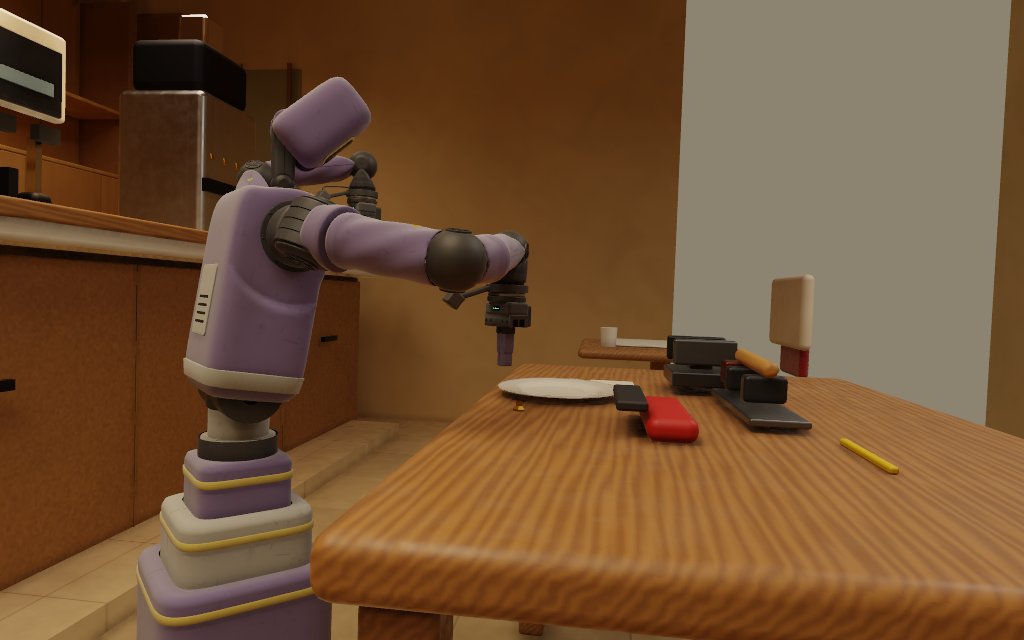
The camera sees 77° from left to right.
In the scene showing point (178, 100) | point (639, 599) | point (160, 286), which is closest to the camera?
point (639, 599)

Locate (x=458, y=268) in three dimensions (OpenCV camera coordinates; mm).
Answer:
(-67, -64, 810)

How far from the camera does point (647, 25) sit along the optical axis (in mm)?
4547

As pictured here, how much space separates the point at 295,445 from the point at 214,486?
274.3cm

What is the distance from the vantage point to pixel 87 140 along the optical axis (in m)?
4.772

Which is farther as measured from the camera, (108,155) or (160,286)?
(108,155)

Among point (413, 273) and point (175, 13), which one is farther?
point (175, 13)

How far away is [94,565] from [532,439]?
1826 millimetres

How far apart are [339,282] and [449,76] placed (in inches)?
70.86

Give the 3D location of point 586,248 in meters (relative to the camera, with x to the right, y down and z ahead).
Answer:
(0.536, -0.514, 4.651)

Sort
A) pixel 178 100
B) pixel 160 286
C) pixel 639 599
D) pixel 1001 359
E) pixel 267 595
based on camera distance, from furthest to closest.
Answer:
pixel 1001 359, pixel 178 100, pixel 160 286, pixel 267 595, pixel 639 599

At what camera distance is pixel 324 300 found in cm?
386.7

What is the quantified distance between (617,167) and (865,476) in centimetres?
408.0

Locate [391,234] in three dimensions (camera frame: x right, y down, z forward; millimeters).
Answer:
(-158, -112, 848)

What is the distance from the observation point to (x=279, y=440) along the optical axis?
3.381 meters

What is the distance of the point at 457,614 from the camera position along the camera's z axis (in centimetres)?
49.9

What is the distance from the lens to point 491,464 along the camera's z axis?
2.414ft

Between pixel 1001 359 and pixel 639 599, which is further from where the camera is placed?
pixel 1001 359

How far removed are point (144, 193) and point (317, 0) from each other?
2304mm

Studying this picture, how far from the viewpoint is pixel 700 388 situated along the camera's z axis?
1457 millimetres

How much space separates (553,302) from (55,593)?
3409 mm

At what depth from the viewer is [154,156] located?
3.403 metres

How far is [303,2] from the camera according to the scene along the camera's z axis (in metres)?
4.874
